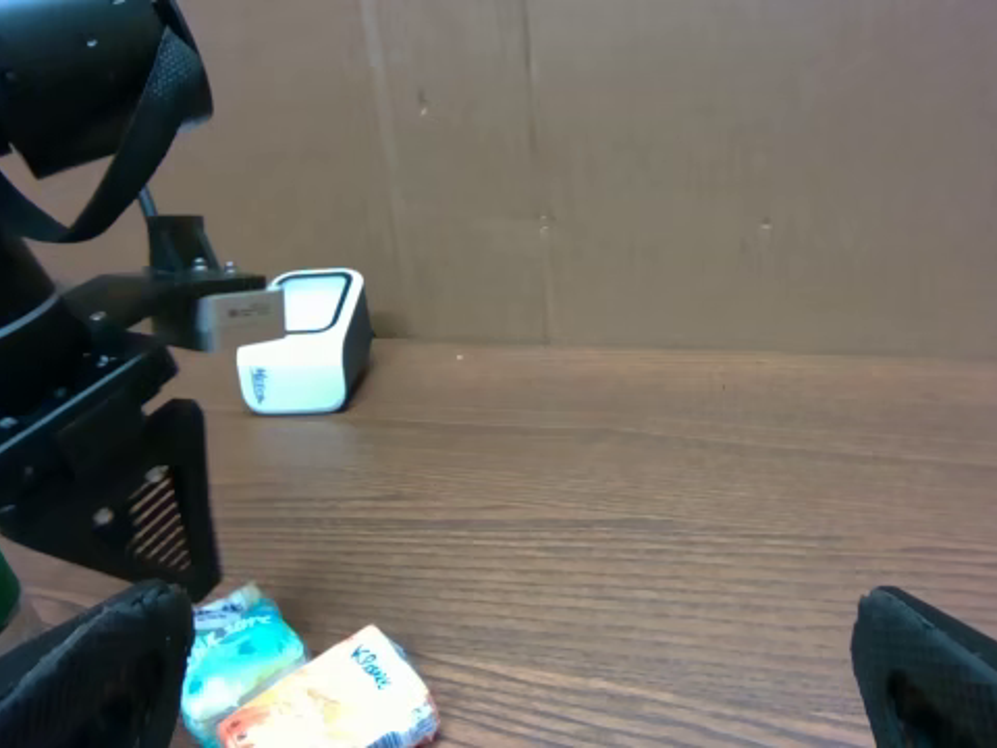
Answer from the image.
<question>Compute the x-y correction (end-effector frame, no approach) needed to point the gripper at the green packet at [246, 651].</question>
<answer>12.6cm to the left and 16.1cm down, then it's aligned.</answer>
<question>If the end effector travels 40cm straight along where it's pointed, does it stop short of the green packet at [246, 651]? Yes or no?</question>
<answer>No.</answer>
